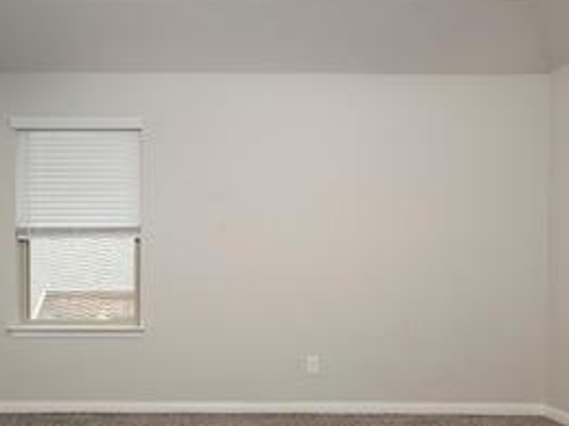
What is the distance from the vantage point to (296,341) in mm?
4082

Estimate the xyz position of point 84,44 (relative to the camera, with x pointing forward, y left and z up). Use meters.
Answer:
(3.82, 1.42, 1.15)

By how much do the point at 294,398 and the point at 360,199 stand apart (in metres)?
1.54

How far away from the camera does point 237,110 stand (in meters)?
4.16

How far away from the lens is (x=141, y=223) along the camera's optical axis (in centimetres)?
399

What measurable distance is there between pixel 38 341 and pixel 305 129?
8.22 feet

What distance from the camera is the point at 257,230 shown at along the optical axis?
411cm

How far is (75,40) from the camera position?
379 centimetres

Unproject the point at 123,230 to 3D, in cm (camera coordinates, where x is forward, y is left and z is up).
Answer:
(400, 122, -14)

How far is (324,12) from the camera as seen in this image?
3.88 m

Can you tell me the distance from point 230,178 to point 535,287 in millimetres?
2362

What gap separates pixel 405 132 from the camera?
14.1 ft

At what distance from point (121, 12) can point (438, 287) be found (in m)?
2.94

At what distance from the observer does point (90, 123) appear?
3967 millimetres

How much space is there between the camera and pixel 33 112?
3.94 m

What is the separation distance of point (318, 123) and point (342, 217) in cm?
71

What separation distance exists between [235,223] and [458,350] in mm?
1878

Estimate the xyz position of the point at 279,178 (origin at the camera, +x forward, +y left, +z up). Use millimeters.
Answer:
(4160, 78, 237)
